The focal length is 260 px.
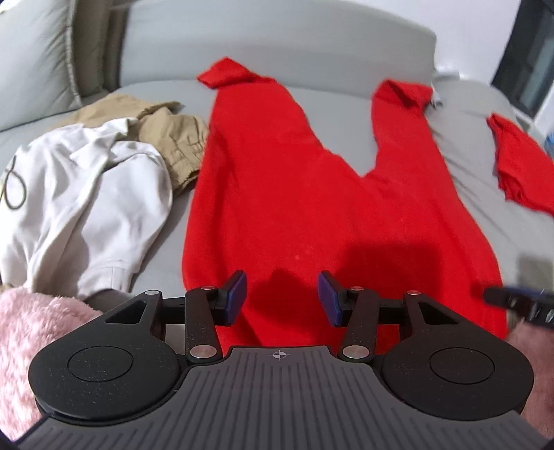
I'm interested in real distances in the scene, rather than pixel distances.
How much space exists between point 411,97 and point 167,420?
2.191 feet

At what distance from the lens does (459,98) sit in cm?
51.5

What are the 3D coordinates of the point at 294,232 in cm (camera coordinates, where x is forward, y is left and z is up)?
(25.9, -1.0, -1.2)

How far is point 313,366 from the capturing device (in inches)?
2.24

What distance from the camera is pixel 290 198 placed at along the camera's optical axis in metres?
0.298

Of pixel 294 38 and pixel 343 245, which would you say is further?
pixel 294 38

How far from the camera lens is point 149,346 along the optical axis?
59 millimetres

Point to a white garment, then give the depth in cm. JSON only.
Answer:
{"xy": [87, 201], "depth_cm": 19.2}

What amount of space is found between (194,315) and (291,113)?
16.77 inches

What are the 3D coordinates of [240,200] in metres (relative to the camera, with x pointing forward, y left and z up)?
(0.287, 0.050, 0.022)

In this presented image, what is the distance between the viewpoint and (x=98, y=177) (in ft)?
0.704

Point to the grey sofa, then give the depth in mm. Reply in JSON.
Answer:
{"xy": [277, 45], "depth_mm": 531}

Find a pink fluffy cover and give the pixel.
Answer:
(31, 339)

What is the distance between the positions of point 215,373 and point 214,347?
0.011m

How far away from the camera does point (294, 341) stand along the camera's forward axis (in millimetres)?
185

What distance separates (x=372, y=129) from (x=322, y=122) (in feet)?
0.323

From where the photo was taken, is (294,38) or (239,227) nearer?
(239,227)

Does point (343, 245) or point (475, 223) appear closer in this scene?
point (343, 245)

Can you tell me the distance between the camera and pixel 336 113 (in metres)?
0.490

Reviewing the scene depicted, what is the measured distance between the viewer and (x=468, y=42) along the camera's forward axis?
54.1cm
